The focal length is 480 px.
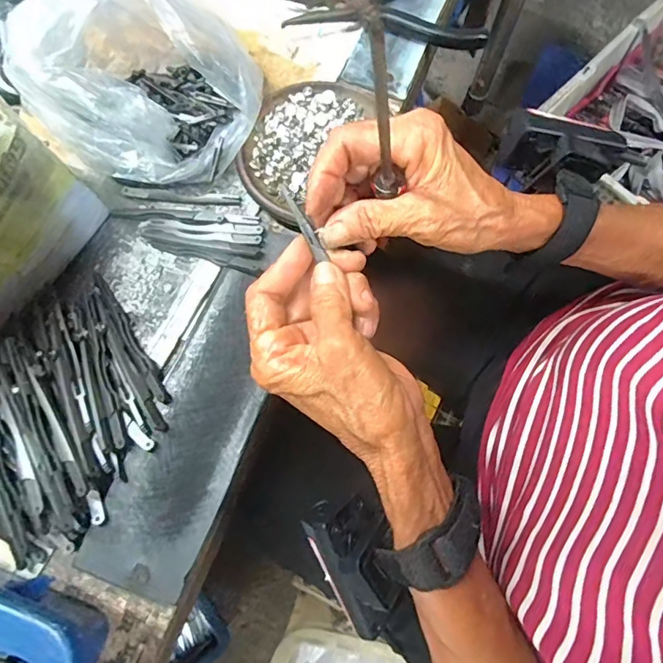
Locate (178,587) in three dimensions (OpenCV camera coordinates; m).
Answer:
(-0.079, 0.133, 0.261)

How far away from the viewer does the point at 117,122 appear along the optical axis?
287mm

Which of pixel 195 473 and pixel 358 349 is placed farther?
pixel 195 473

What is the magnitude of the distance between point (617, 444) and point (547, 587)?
82mm

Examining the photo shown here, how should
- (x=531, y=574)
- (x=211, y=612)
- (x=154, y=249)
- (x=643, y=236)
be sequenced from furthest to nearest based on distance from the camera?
(x=211, y=612) > (x=154, y=249) > (x=643, y=236) > (x=531, y=574)

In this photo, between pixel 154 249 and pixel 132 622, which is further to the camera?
pixel 154 249

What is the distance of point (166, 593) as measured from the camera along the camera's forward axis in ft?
0.860

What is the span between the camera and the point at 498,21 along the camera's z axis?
0.829 metres

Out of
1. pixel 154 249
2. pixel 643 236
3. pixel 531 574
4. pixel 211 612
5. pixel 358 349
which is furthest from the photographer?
pixel 211 612

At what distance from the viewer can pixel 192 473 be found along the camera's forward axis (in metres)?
0.274

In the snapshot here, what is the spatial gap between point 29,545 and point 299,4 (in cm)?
41.2

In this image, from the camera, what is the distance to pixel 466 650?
0.768ft

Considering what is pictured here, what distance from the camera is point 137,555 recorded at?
264 millimetres

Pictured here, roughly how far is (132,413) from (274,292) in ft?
0.362

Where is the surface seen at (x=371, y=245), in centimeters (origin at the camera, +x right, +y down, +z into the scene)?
(2.3, -4.8, 26.4)

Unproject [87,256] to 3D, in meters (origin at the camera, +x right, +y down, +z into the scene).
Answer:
(-0.159, -0.049, 0.325)

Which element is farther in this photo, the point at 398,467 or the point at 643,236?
the point at 643,236

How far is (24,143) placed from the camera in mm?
248

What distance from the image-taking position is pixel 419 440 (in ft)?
0.759

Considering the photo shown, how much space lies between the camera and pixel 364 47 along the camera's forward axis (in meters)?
0.357

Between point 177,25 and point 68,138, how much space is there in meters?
0.095

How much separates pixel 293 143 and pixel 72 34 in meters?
0.136

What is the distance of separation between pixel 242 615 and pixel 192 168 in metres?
0.779
